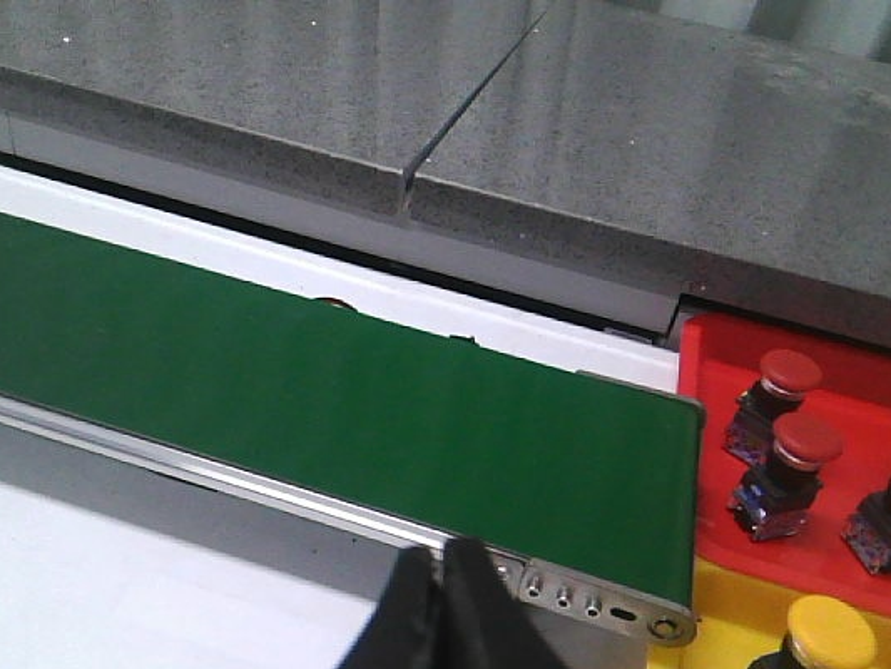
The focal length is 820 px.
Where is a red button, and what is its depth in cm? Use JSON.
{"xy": [786, 368], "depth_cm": 51.5}
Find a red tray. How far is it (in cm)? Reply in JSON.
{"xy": [886, 402], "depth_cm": 62.0}
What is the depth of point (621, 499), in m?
0.422
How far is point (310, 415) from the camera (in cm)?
44.1
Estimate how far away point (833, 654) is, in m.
0.357
